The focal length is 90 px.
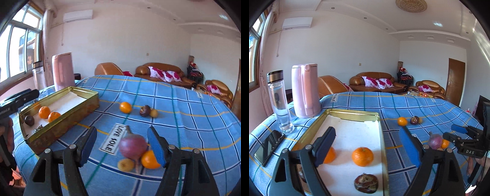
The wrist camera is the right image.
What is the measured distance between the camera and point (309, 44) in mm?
1645

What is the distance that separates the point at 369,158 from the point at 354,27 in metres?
3.311

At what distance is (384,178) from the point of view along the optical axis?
12.6 centimetres

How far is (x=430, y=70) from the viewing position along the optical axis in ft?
10.632

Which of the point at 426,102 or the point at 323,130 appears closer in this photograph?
the point at 323,130

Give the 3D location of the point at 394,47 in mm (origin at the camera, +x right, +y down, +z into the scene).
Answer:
(1330, -2686, 3763)

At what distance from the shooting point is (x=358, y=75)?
111.78 inches

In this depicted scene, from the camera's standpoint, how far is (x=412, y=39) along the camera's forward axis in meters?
3.266

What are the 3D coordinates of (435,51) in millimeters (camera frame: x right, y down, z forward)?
(3104, -2328, 2803)

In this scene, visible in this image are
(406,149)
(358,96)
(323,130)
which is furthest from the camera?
(358,96)

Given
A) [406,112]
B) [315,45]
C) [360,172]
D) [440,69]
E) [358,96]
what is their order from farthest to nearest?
1. [440,69]
2. [315,45]
3. [358,96]
4. [406,112]
5. [360,172]

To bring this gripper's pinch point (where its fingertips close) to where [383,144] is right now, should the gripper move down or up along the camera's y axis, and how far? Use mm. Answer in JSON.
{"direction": "down", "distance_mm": 53}

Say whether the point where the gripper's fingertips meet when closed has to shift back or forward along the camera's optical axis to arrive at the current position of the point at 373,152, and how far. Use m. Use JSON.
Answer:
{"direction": "forward", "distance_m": 0.079}

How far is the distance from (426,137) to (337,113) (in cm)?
34.2

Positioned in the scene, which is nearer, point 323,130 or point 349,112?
point 323,130

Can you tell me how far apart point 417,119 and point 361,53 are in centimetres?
302.0

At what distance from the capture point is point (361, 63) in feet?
9.566

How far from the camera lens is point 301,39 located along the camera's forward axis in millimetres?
1417

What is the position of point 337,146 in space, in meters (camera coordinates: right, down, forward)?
(-0.077, 0.116, 0.221)

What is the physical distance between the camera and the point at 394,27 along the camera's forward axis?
2655mm

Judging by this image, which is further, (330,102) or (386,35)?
(386,35)

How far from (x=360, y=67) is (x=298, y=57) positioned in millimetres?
1989

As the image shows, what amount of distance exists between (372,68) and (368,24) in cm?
179.7

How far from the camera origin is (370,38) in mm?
2774

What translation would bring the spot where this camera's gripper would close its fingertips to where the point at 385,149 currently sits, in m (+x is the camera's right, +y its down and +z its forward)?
(0.037, 0.060, 0.039)

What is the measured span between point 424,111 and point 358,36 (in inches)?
121.43

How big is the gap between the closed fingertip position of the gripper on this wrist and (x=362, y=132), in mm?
167
